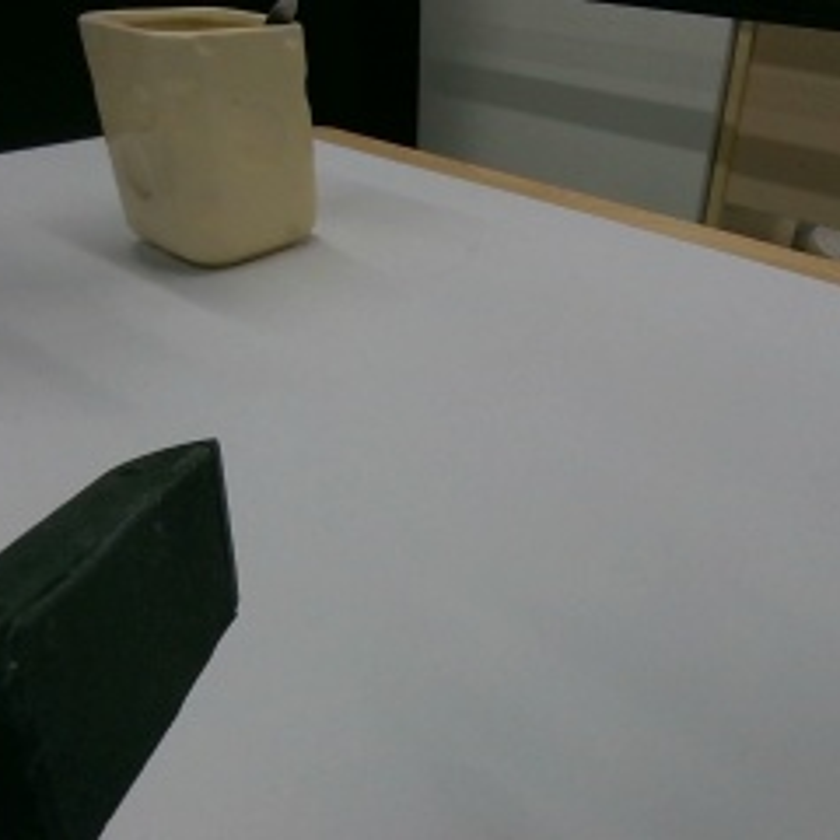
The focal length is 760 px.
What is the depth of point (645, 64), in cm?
147.9
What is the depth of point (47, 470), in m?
0.25
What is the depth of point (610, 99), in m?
1.55
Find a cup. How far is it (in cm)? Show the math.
Pixel: (197, 134)
Opposite edges: (107, 144), (309, 124)
Apparent size = √((309 - 107)² + (144 - 124)²) = 203 px
Real size ≈ 9.8 cm
Distance = focal length · real size / apparent size = 760 · 9.8 / 203 = 36.7 cm
